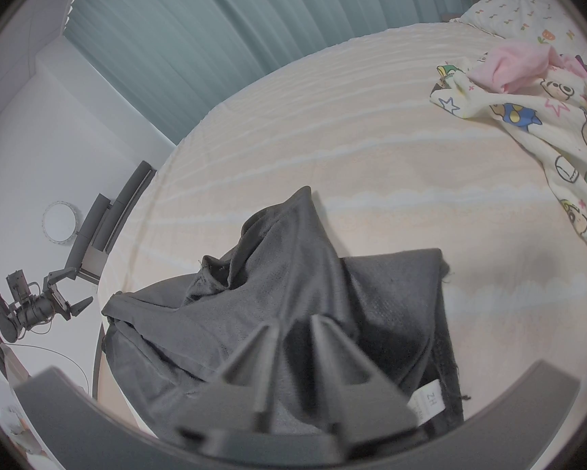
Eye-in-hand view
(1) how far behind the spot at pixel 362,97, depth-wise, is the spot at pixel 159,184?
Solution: 35 cm
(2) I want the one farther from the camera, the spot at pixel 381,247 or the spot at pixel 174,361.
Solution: The spot at pixel 174,361
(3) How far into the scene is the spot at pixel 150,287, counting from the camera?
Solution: 25 cm
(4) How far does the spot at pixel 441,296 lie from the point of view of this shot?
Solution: 8 cm
